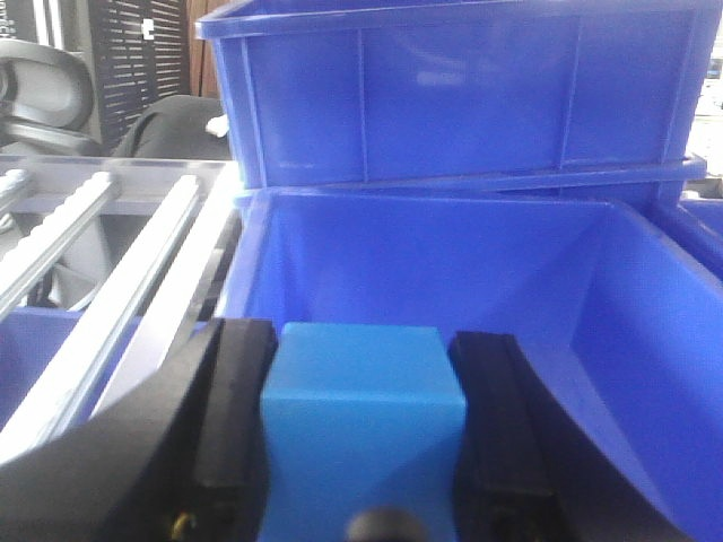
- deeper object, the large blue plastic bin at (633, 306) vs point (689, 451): The large blue plastic bin at (633, 306)
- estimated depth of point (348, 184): 54 cm
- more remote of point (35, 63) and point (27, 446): Point (35, 63)
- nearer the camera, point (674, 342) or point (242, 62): Point (674, 342)
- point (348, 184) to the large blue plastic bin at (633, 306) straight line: 27 cm
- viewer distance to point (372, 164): 53 cm
